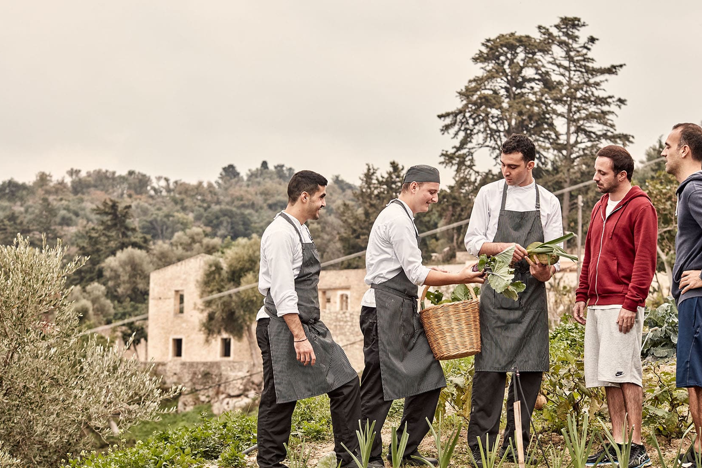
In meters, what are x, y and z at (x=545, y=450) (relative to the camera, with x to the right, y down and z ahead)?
(1.20, 1.34, 4.46)

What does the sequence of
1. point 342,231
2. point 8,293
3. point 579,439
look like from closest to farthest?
1. point 579,439
2. point 8,293
3. point 342,231

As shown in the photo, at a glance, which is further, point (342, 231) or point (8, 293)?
point (342, 231)

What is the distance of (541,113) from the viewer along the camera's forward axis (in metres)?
36.2

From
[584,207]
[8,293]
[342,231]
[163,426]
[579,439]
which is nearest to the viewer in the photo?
[579,439]

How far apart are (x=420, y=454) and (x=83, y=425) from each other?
9.62 meters

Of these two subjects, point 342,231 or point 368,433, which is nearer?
point 368,433

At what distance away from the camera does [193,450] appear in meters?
5.25

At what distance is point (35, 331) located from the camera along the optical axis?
12167 mm

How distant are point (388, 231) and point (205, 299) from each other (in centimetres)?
3183

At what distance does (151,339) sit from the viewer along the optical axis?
39.0 metres

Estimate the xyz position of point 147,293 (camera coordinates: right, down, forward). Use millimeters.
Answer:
(-13119, 3819, 46864)

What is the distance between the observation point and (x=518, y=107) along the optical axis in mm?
35931

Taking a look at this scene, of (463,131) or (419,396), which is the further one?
(463,131)

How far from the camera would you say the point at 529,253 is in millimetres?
3996

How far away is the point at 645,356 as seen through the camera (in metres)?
7.29

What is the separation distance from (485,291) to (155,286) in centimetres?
3658

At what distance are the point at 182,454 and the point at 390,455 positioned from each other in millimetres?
1606

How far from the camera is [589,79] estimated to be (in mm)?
37489

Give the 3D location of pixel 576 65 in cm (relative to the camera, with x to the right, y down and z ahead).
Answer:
(1183, -882, 3752)

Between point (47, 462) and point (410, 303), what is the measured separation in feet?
32.7

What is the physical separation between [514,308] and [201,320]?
1325 inches

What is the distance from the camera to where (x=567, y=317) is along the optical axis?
32.8ft
